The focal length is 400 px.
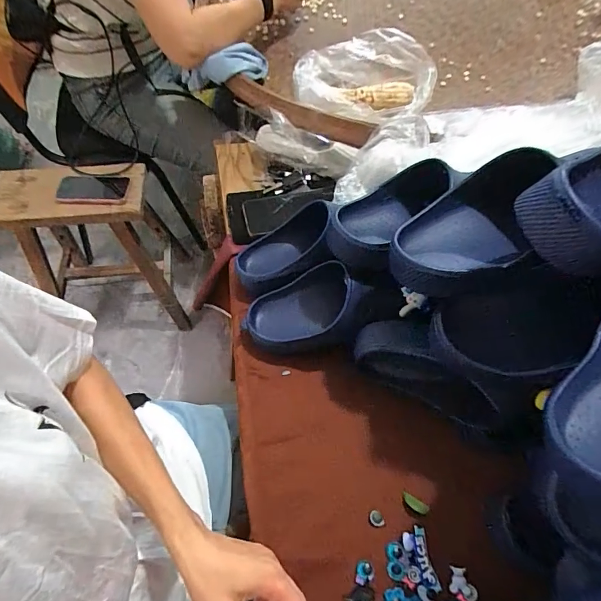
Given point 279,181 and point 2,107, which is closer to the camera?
point 279,181

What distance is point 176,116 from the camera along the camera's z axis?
1.021 meters

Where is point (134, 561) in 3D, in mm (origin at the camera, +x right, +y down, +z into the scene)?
(-152, 235, 351)

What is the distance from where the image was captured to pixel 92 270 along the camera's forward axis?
118.2 cm

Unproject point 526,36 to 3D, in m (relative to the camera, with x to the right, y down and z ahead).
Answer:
(0.529, -0.631, 0.989)

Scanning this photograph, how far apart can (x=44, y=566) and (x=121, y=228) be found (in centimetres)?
82.5

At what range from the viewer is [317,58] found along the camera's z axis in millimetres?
846

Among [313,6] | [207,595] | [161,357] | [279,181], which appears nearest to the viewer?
[207,595]

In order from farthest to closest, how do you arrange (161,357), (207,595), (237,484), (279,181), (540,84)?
1. (161,357)
2. (540,84)
3. (279,181)
4. (237,484)
5. (207,595)

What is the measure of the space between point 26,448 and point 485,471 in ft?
1.504

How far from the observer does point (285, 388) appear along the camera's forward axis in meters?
0.552

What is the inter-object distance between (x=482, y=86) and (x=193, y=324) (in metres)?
1.055

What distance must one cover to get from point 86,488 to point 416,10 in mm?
1199

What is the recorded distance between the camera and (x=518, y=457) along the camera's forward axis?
0.464 metres

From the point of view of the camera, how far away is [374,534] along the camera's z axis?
480 mm

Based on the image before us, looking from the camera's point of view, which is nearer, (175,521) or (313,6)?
(175,521)

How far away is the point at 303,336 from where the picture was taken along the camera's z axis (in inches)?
20.73

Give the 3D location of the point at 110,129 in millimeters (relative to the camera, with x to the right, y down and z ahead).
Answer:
(-549, -487, 1073)

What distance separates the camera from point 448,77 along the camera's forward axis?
922mm

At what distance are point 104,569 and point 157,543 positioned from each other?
0.142 metres

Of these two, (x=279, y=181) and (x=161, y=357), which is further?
(x=161, y=357)

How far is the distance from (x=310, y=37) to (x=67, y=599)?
45.98 inches

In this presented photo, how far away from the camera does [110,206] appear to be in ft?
2.917
